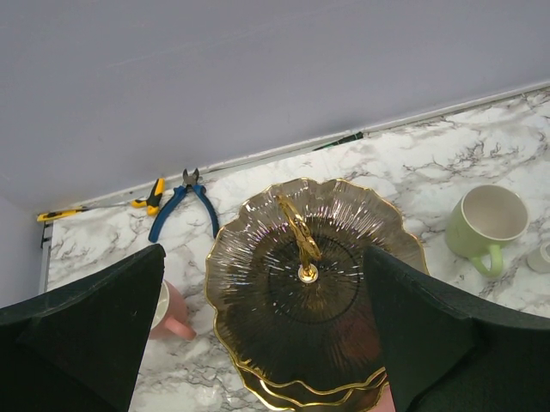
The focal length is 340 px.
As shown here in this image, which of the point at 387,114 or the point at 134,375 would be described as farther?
the point at 387,114

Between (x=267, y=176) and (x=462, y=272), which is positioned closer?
(x=462, y=272)

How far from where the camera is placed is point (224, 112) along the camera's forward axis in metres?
0.540

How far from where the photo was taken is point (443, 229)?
52.8 centimetres

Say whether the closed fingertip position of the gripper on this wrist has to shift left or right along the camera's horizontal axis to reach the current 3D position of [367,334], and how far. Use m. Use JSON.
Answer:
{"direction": "right", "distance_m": 0.069}

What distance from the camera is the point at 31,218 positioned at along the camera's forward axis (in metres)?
0.633

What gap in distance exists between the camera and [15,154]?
51.7 centimetres

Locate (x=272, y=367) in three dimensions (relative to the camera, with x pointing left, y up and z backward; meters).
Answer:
(0.003, -0.108, -0.229)

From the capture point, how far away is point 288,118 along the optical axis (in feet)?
1.916

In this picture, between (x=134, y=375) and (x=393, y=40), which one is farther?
(x=393, y=40)

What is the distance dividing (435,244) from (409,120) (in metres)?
0.249

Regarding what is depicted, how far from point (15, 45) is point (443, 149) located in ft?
2.094

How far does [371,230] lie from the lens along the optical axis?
0.282m

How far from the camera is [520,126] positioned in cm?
59.7

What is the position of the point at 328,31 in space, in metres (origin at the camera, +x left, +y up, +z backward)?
(-0.070, 0.246, -0.460)

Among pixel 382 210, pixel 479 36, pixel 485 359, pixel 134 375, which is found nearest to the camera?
pixel 485 359

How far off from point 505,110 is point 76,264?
820 millimetres

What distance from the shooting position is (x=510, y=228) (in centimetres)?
43.7

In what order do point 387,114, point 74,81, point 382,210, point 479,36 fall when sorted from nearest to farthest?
point 382,210, point 74,81, point 479,36, point 387,114

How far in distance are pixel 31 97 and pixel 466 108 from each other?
2.334 feet

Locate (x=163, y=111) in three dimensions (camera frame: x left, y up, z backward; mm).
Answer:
(174, 151, -511)

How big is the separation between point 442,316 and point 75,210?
2.268ft

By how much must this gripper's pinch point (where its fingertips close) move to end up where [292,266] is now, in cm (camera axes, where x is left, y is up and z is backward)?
(-1.9, -2.9, -13.7)

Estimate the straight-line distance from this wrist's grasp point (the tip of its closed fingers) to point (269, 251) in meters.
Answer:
0.146

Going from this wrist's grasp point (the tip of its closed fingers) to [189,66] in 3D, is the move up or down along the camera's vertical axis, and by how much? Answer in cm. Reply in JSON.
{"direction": "up", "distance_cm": 21.6}

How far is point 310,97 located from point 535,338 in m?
0.546

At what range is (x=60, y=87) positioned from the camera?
44.1cm
